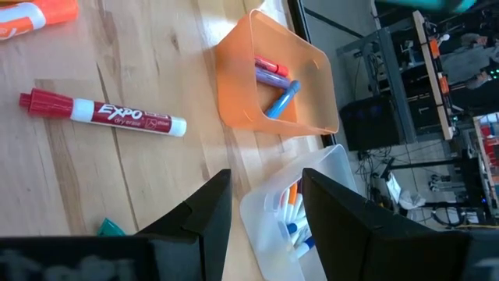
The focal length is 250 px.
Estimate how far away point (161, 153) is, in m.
0.238
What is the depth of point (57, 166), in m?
0.178
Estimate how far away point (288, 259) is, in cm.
26.3
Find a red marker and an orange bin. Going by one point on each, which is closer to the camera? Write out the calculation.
Red marker: pixel (47, 104), depth ≈ 16.8 cm
Orange bin: pixel (259, 36), depth ≈ 31.8 cm
Compare the depths: 16.8 < 31.8
Closer: red marker
